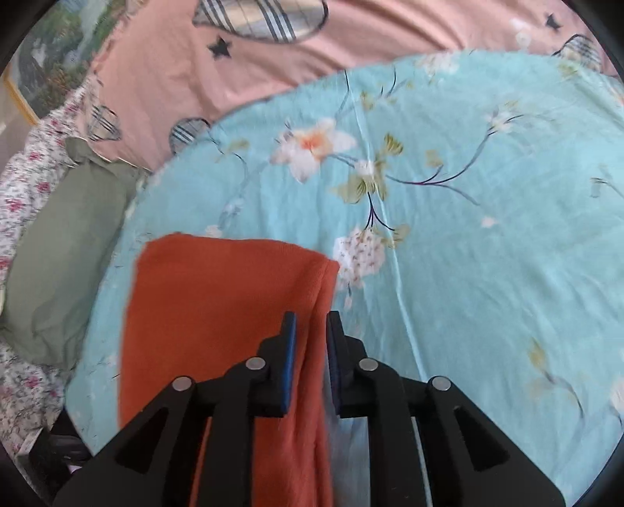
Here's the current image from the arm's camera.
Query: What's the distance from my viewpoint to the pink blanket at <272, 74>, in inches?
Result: about 11.9 in
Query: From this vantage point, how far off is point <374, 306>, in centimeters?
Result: about 15.9 cm
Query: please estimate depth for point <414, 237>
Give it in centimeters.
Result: about 16.6 cm
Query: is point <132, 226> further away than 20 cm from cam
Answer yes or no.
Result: yes
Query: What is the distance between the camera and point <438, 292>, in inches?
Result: about 5.4 in
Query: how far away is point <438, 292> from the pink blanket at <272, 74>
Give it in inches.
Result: about 15.2 in
